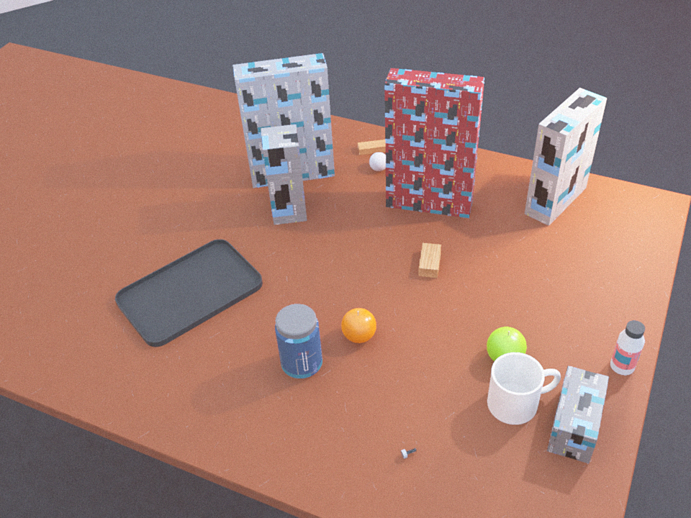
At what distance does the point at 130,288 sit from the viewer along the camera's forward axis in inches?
60.89

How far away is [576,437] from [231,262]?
0.75 m

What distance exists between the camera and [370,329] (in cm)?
139.8

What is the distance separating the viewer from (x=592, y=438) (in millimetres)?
1191

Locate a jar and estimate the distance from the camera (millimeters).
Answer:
(299, 341), 1302 millimeters

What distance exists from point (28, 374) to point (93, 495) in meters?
0.88

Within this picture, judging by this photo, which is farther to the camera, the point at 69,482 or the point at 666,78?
the point at 666,78

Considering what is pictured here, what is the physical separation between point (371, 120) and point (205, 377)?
7.046 feet

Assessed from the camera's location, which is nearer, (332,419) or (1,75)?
(332,419)

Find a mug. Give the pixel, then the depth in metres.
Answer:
(517, 380), 1.339 metres

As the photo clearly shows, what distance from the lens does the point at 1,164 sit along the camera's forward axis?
1859mm

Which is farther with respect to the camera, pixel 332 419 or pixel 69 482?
pixel 69 482

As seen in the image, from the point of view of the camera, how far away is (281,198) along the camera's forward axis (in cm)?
161.7

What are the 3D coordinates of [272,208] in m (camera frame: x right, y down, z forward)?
(-0.154, -0.105, 1.633)

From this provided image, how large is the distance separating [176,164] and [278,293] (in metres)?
0.50

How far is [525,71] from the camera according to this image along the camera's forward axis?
3.56 meters

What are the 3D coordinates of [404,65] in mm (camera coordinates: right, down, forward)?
(278, -906, 3641)

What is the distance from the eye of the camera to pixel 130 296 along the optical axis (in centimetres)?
153.4

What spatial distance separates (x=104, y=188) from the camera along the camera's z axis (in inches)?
70.04
